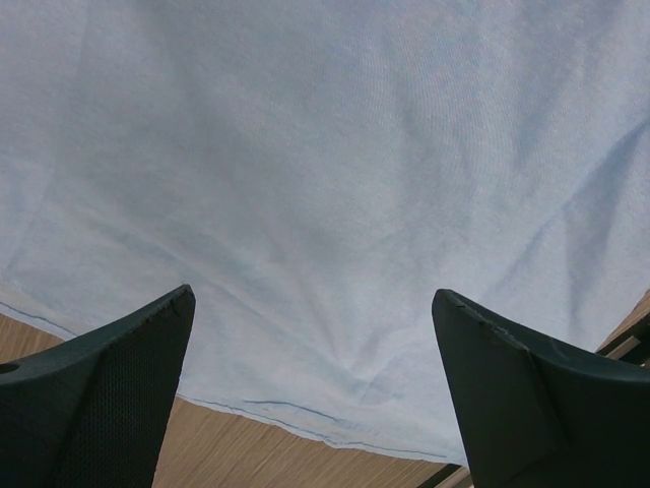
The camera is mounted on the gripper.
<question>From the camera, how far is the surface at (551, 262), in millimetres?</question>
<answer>About 221 mm</answer>
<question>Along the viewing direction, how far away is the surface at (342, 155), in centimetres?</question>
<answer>About 20.0 cm</answer>
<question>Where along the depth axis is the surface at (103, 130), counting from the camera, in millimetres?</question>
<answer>About 200 mm</answer>
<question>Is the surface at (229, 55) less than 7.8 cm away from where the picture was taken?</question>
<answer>No</answer>
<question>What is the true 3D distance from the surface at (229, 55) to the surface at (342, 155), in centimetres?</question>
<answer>About 6.9 cm</answer>
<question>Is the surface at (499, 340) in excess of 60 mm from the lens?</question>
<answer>Yes</answer>
